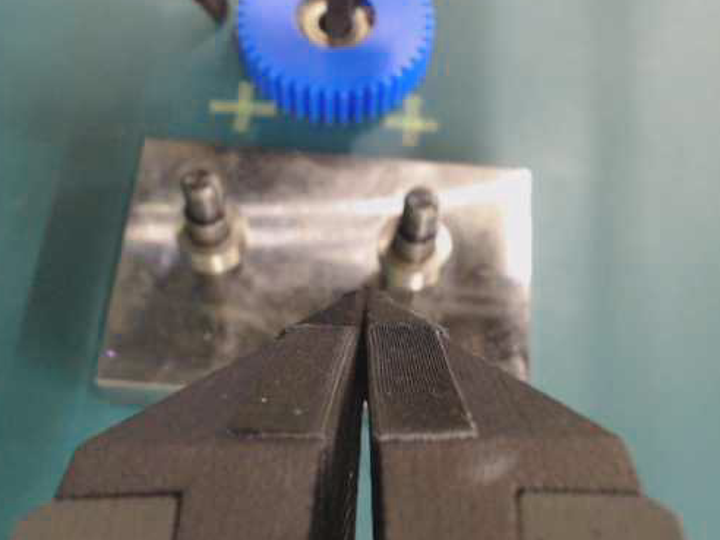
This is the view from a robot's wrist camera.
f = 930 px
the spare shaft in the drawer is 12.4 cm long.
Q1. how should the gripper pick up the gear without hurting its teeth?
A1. grip it gently across the flat faces

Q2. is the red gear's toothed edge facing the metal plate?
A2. the gear is actually blue, not red, and its toothed edge does face the plate.

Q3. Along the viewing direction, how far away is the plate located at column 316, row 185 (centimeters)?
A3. 34.7cm

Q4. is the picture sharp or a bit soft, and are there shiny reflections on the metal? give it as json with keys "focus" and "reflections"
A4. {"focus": "a bit soft", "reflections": true}

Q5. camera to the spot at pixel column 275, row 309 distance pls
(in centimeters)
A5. 32.5cm

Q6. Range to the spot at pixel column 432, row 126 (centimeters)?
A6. 38.7cm

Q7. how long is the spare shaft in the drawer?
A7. the spare shaft is 12.4 cm long.

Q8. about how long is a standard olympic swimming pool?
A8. 50 metres

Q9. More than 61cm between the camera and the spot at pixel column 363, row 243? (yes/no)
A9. no

